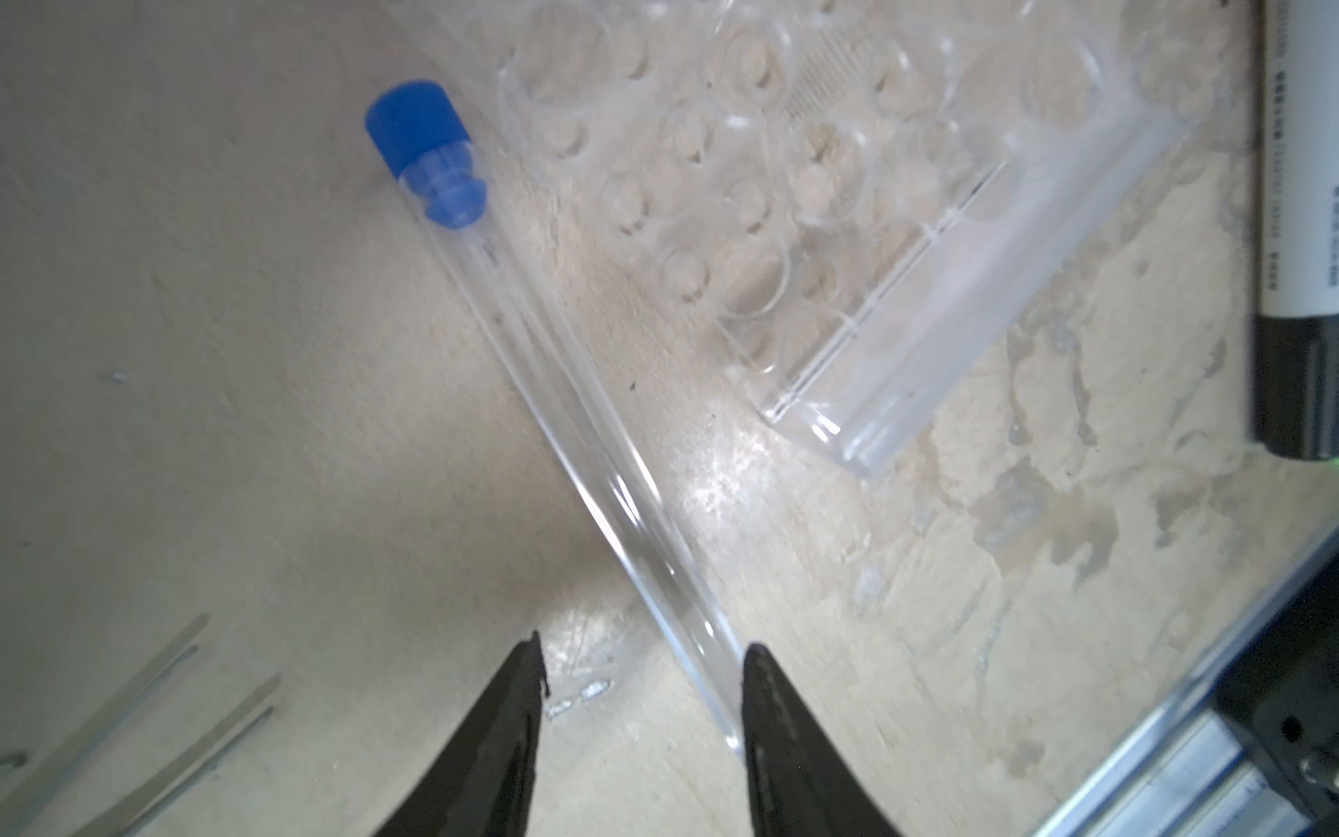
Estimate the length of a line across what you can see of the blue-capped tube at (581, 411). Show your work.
Physical size ≈ 1.6 cm
Opposite edges: (543, 432), (608, 397)
Apparent size = √((608 - 543)² + (432 - 397)²) = 74 px
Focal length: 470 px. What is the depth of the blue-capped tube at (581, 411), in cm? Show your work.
Distance = focal length · physical size / apparent size = 470 · 1.6 / 74 = 10.2 cm
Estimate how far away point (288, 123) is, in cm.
8.9
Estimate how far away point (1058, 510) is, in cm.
13.0
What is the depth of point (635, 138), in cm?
9.8
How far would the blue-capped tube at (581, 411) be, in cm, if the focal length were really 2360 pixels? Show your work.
Distance = focal length · physical size / apparent size = 2360 · 1.6 / 74 = 51.0 cm
